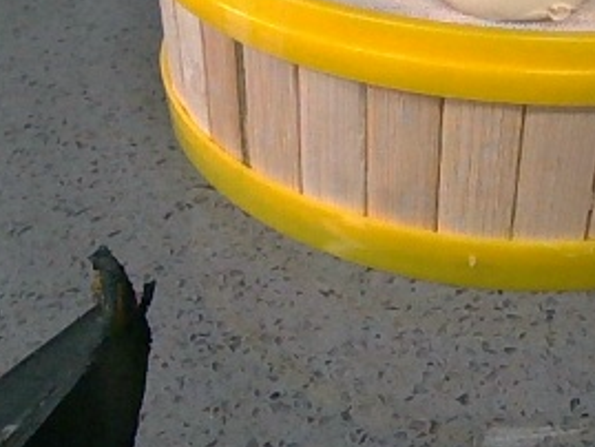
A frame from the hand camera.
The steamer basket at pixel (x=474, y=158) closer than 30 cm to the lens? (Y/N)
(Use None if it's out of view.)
Y.
